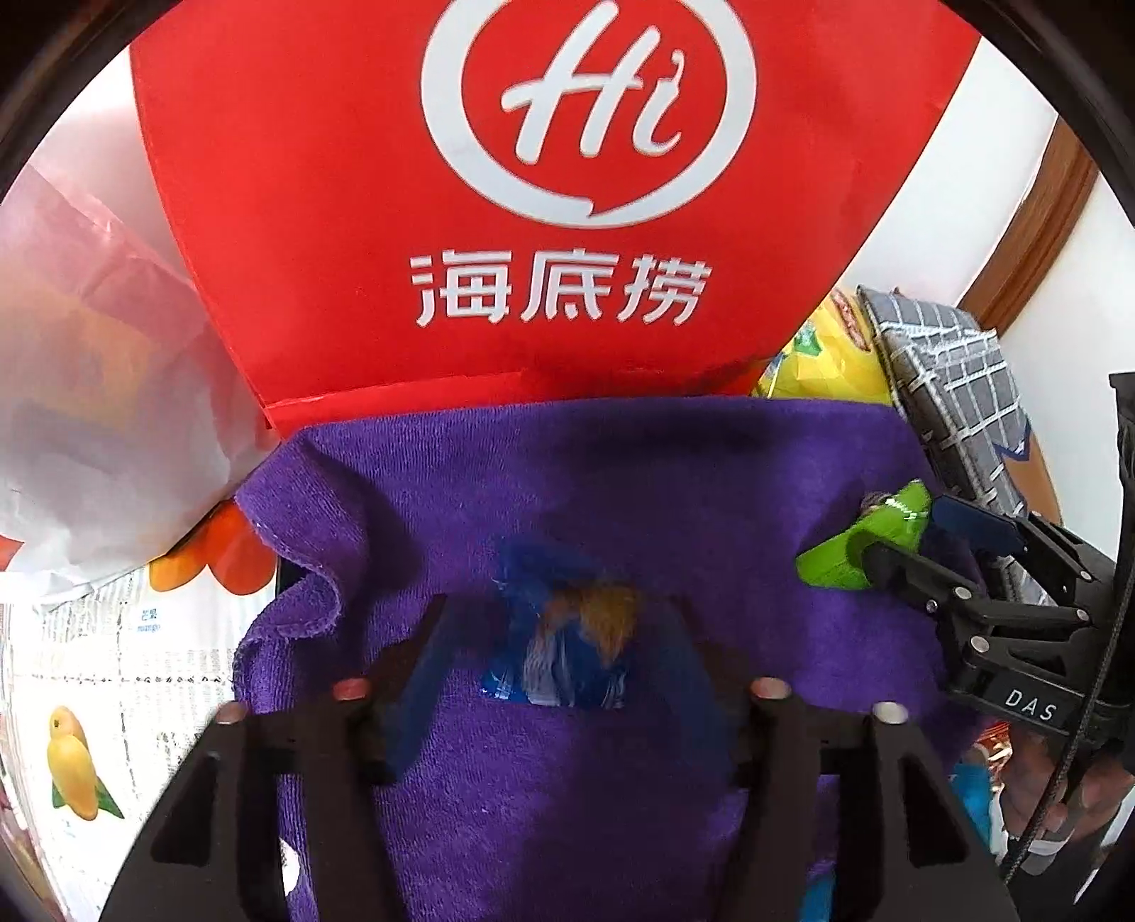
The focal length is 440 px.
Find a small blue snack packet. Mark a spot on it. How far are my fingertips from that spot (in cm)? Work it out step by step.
Where the fingertips would meet: pixel (558, 606), depth ≈ 13.1 cm
Small blue snack packet: pixel (573, 619), depth ≈ 14.1 cm
Ahead = object depth − fingertip depth = 14.1 − 13.1 = 1.0 cm
Right of the fingertips ≈ 0.5 cm
Down from the fingertips ≈ 0.7 cm
Total distance = √(ahead² + right² + down²) = √(1.0² + 0.5² + 0.7²) = 1.3 cm
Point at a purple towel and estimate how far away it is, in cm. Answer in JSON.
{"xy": [553, 814], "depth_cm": 12.4}
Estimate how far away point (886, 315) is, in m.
0.231
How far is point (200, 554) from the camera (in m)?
0.148
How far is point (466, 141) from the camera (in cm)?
7.6
